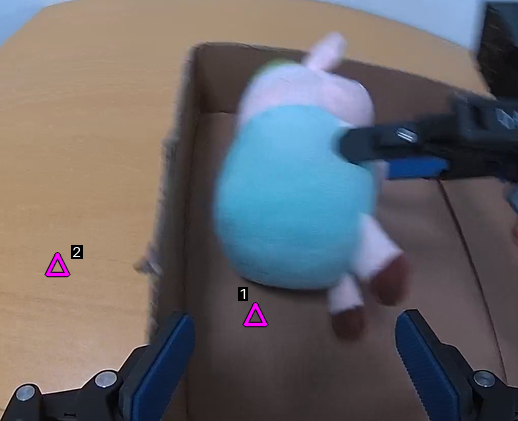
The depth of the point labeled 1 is 217 mm.
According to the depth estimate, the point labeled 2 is 220 mm from the camera.
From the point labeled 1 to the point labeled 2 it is 169 mm.
